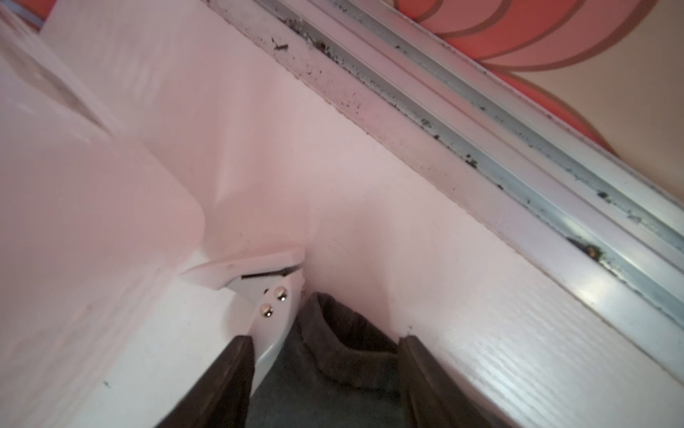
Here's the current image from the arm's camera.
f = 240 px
Query: Distance, the spot at 469,328 to the spot at 217,210?
A: 0.136 m B: 0.074 m
Result: A
Query: Determine the distance from the spot at 539,250 to the spot at 241,26.
A: 0.117 m B: 0.195 m C: 0.322 m
Result: B
Query: From the camera, how far is the spot at 241,26?
A: 0.256 m B: 0.144 m
Result: B
Query: What margin of depth does the spot at 217,210 have over the spot at 539,250?
A: 0.013 m B: 0.024 m
Result: B
Query: I want to know how far the spot at 430,237 is from the camera.
A: 0.111 m B: 0.044 m C: 0.070 m
Result: A
Query: I need the actual distance from the spot at 430,237 to the spot at 493,267, not the on-screen one.
A: 0.007 m B: 0.014 m C: 0.029 m D: 0.003 m
Result: C
Query: Need depth of the spot at 493,267 from the camera.
A: 0.024 m B: 0.106 m C: 0.220 m D: 0.051 m
Result: B
